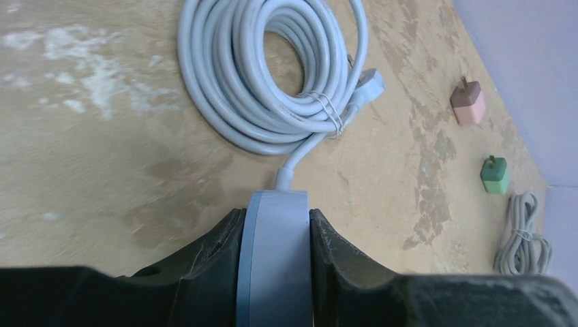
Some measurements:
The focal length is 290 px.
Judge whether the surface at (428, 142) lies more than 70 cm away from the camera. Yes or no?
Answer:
No.
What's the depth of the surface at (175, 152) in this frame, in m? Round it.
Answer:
0.17 m.
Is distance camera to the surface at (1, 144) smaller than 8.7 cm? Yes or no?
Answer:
No.
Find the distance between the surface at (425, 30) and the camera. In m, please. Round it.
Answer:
0.35 m.
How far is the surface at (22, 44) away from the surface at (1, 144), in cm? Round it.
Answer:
4 cm.
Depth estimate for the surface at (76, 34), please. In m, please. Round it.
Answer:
0.14 m.
